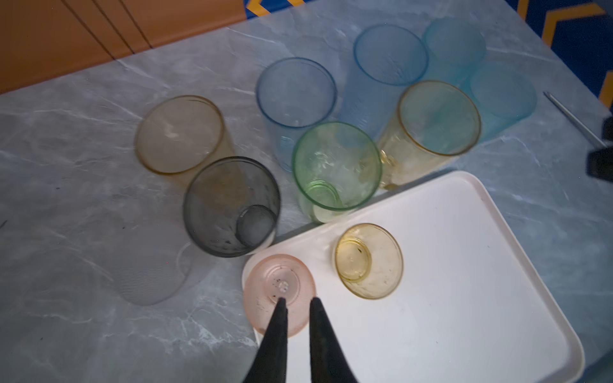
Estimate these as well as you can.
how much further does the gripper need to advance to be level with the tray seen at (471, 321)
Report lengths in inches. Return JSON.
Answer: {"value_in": 4.6}
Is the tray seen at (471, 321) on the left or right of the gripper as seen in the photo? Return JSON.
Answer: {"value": "right"}
